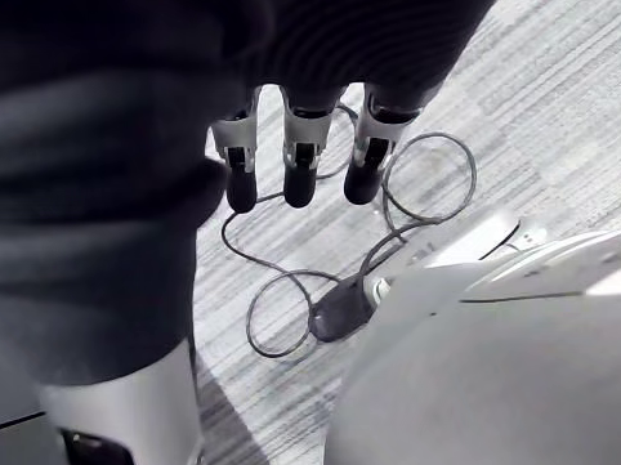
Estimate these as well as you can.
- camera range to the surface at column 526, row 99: 56 cm.
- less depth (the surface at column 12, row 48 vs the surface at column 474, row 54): The surface at column 12, row 48.
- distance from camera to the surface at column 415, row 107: 14 cm.
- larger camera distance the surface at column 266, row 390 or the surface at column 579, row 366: The surface at column 266, row 390.
